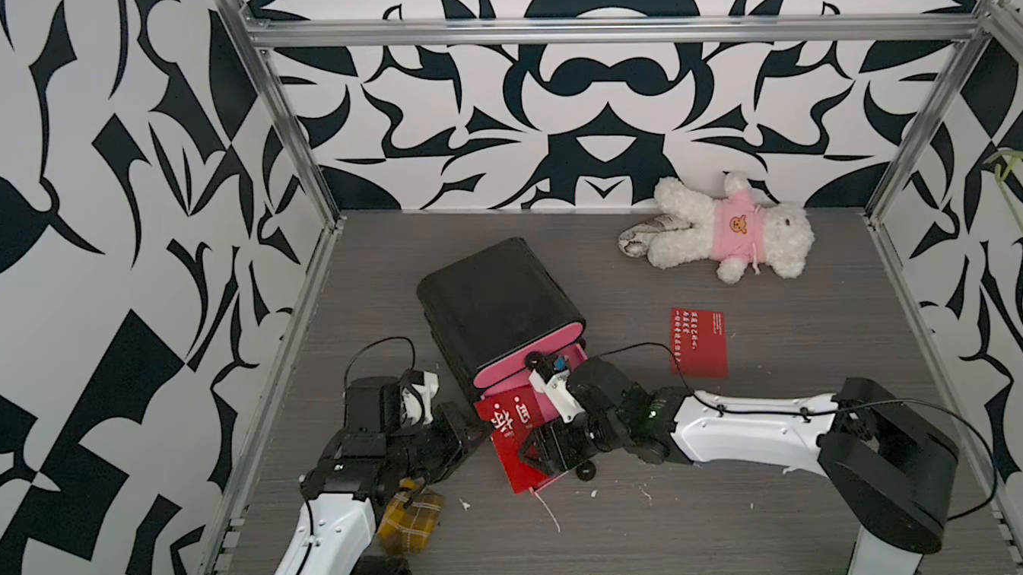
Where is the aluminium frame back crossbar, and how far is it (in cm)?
(258, 28), 93.0 cm
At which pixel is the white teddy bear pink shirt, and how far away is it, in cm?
(743, 230), 109.3 cm
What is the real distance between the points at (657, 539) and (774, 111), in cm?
78.1
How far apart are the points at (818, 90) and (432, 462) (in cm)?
90.0
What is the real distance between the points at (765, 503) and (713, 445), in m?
0.339
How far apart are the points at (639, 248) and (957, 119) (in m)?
0.606
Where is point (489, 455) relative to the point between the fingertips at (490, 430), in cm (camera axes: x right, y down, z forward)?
0.0, 3.1, -1.5
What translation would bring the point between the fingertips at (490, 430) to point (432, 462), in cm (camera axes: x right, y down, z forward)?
-5.7, 1.1, -10.7
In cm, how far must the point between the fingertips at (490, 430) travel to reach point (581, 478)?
15.1
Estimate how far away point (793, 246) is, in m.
1.078
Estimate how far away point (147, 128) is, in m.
0.751
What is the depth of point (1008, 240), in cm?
88.6
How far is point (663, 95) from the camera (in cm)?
106.1
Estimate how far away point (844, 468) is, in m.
0.463
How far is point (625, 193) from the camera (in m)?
1.239
